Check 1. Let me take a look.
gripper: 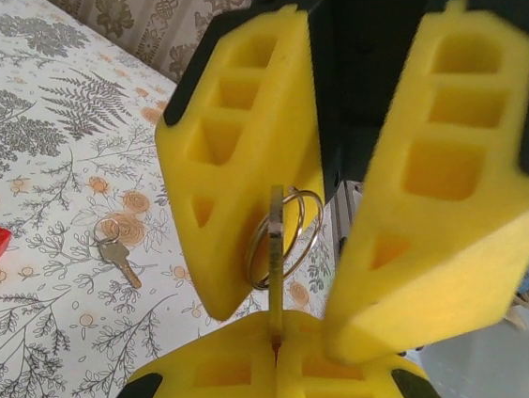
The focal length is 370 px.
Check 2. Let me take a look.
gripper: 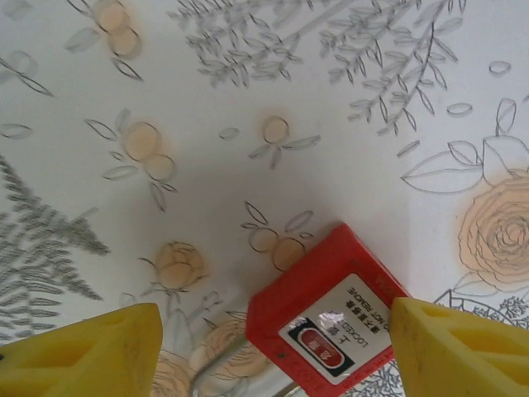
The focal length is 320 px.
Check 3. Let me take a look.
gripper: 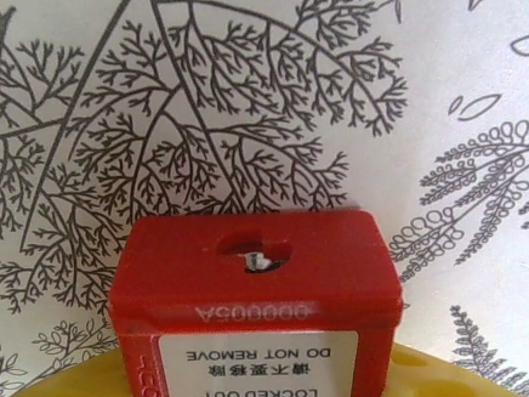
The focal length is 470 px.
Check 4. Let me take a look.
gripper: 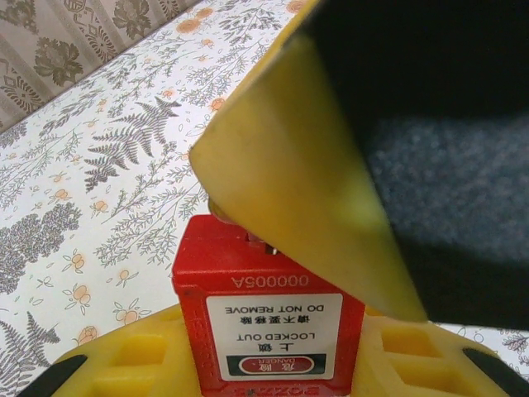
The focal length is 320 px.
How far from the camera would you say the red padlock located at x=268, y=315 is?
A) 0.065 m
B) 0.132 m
A

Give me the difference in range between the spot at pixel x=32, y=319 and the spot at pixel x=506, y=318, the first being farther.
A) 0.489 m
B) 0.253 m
B

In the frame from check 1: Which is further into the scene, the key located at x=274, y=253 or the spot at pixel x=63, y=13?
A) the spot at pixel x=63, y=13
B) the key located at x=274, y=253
A

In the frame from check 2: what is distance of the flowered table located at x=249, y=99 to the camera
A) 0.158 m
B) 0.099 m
B

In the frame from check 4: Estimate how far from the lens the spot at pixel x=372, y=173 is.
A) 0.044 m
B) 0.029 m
B

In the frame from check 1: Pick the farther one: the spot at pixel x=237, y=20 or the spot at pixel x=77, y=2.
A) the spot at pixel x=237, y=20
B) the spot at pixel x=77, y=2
B

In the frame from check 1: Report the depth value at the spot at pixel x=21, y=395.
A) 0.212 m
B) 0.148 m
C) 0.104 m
A

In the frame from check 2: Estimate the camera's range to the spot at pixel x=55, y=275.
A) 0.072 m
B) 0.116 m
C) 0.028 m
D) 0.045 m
B

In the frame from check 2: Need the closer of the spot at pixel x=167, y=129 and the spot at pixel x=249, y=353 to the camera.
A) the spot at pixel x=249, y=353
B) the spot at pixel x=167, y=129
B

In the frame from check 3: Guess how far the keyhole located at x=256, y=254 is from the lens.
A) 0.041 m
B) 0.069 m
B

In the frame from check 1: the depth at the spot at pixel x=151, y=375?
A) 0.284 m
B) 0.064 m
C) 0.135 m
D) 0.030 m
B

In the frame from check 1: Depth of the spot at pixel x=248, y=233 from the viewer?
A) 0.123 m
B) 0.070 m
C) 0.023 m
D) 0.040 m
B

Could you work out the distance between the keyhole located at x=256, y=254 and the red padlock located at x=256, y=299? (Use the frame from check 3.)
0.011 m

